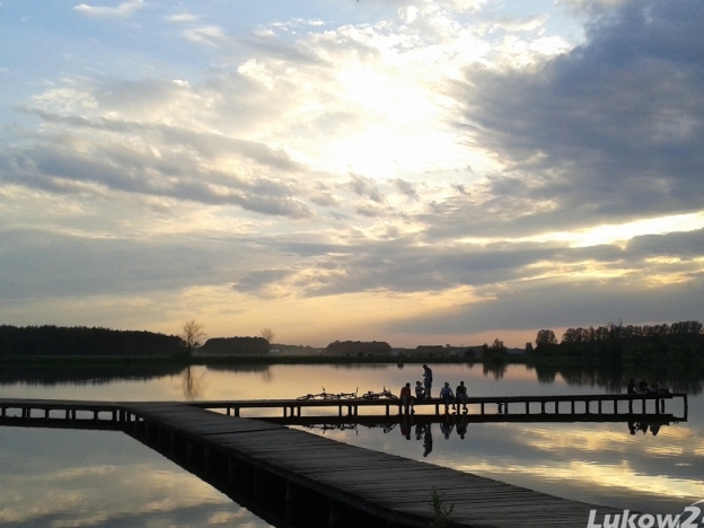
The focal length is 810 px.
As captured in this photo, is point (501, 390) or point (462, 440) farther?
point (501, 390)

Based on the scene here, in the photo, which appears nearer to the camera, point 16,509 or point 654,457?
point 16,509

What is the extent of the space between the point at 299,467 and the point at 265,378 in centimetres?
6162

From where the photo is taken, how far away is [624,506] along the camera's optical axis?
1505cm

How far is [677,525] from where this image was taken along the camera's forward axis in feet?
29.4

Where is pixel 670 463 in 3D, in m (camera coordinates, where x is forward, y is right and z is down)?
(21.21, 8.16, 5.11)

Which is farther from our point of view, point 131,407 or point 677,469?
point 131,407

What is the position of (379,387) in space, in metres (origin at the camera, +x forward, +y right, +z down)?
(57.17, 1.93, 8.71)

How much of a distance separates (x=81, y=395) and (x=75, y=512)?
30415mm

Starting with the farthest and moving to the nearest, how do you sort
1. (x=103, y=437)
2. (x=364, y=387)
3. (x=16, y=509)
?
(x=364, y=387) > (x=103, y=437) > (x=16, y=509)

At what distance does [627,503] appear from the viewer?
50.3ft

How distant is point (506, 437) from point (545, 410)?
1184cm

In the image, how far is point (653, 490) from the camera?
56.0ft

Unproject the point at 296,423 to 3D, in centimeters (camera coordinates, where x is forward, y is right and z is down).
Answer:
(3077, -213, 608)

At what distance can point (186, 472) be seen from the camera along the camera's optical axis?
65.9ft

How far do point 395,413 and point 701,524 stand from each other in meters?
26.7

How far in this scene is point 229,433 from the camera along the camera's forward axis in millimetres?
19816

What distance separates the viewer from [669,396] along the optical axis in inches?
1420

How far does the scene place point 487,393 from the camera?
49.7m

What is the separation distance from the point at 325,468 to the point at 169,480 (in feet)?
21.0

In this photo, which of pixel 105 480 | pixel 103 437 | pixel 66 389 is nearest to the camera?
pixel 105 480

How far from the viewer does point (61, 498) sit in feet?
52.3

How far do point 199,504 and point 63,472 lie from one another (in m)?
5.08
